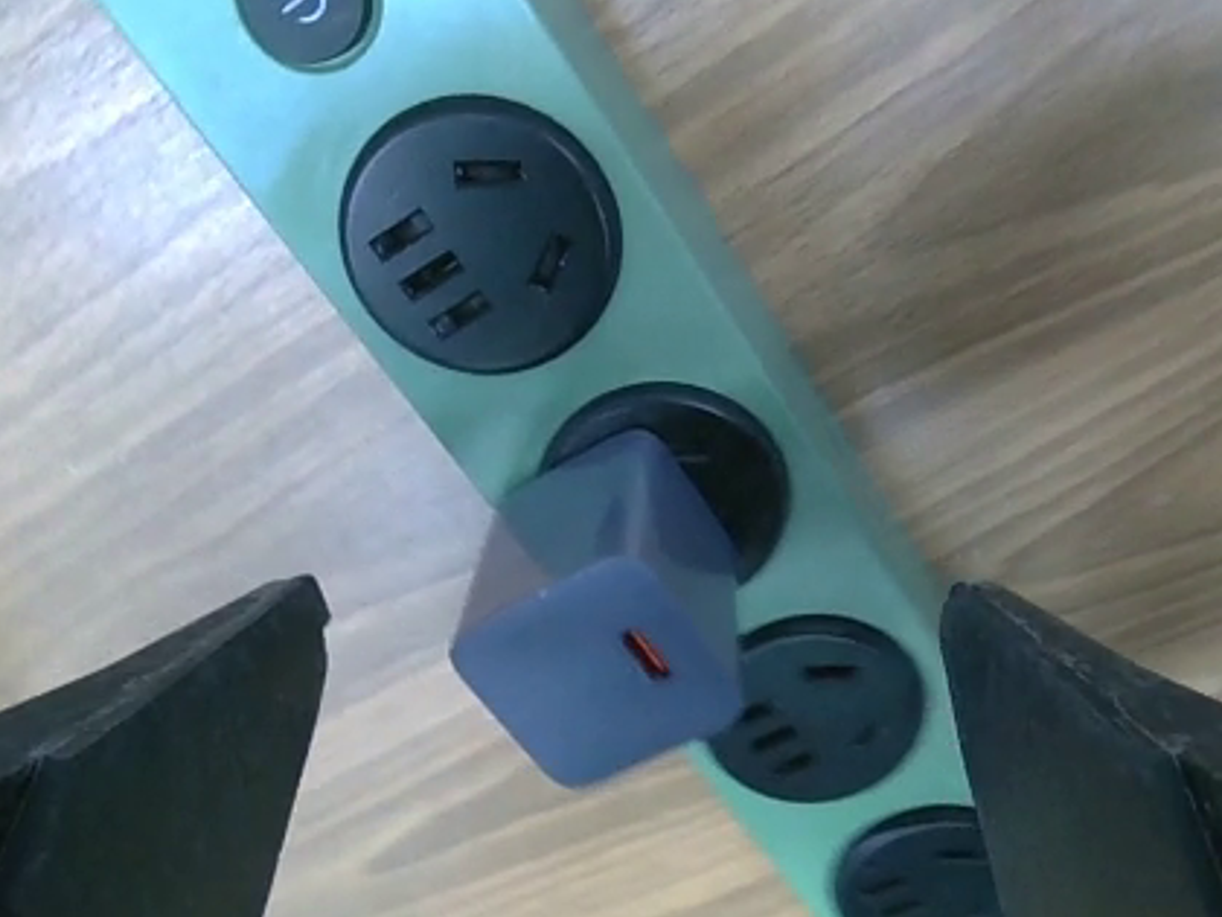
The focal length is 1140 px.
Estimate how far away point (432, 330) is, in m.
0.152
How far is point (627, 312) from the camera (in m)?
0.154
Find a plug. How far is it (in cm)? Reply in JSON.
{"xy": [594, 644], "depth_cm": 13.4}
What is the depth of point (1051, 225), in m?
0.175
